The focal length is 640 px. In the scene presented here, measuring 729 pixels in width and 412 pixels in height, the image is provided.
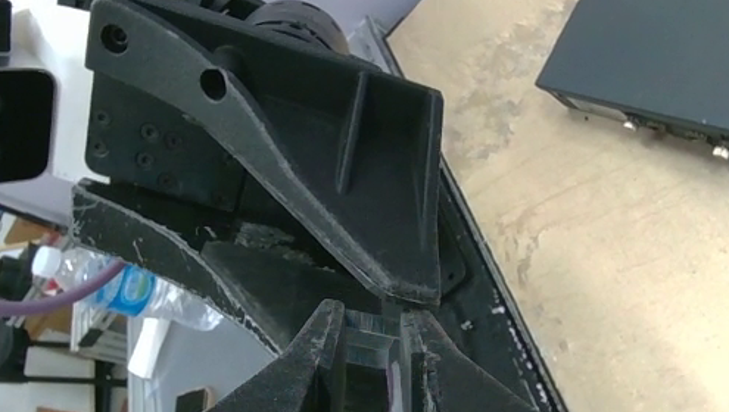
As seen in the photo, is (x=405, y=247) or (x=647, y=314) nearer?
(x=405, y=247)

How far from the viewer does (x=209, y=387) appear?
745 mm

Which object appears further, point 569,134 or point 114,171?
point 569,134

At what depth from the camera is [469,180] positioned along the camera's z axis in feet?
1.853

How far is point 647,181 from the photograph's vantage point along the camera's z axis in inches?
17.17

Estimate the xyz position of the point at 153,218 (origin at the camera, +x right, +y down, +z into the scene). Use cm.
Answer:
(-6.4, 0.4, 19.7)

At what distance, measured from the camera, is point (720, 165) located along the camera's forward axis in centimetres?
40.1

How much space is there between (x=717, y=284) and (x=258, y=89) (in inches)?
12.65

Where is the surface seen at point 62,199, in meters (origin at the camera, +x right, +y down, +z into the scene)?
(-0.439, -0.009, 0.939)

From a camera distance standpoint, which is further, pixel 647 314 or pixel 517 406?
pixel 647 314

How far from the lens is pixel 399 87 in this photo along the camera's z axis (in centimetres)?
19.0

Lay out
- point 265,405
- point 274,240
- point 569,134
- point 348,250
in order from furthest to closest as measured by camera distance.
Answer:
point 569,134
point 274,240
point 348,250
point 265,405

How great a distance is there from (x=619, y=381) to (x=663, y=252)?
0.292 feet

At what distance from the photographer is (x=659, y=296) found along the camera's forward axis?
0.401 meters

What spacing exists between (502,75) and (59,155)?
0.440 metres

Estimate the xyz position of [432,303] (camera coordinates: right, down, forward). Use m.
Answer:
(0.015, 0.021, 0.136)

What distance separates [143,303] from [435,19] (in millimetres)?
462

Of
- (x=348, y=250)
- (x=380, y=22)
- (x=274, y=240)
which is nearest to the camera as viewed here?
(x=348, y=250)

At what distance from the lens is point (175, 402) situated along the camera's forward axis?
794mm

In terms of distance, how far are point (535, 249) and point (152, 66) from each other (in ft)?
1.214

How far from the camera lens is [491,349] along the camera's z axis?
1.573 feet

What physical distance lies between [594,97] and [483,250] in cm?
15.7

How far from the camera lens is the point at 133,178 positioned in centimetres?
20.9
